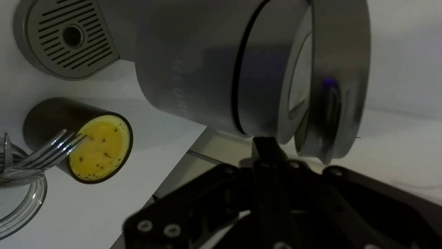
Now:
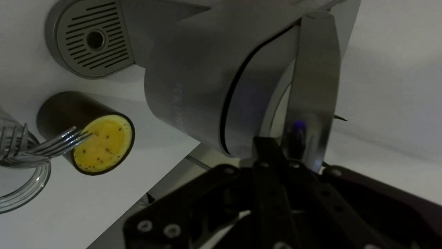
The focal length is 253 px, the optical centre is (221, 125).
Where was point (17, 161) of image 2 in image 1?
[7, 179]
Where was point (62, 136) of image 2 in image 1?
[51, 143]
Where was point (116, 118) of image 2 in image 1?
[110, 118]
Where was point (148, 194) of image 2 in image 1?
[154, 196]
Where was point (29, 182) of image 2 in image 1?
[25, 201]
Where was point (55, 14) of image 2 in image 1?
[22, 11]
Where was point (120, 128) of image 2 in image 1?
[116, 129]
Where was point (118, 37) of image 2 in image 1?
[97, 30]
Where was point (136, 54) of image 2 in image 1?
[119, 48]
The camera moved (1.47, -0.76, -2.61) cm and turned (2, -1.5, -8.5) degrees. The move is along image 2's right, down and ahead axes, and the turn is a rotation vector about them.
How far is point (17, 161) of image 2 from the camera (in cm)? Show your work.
In image 1: (7, 179)
Lens distortion: small
With the camera's turn undone = (7, 179) rotated by (-2, 1.5, 8.5) degrees = (11, 156)
Parallax in x = 11 − 17 = -6 px, too small to triangulate
Depth by eye ≈ 22.2 cm
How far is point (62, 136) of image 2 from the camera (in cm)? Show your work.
In image 1: (51, 143)
Lens distortion: small
With the camera's turn undone = (51, 143) rotated by (-2, 1.5, 8.5) degrees = (59, 127)
Parallax in y = 127 − 136 = -9 px, too small to triangulate
Depth by eye ≈ 20.8 cm
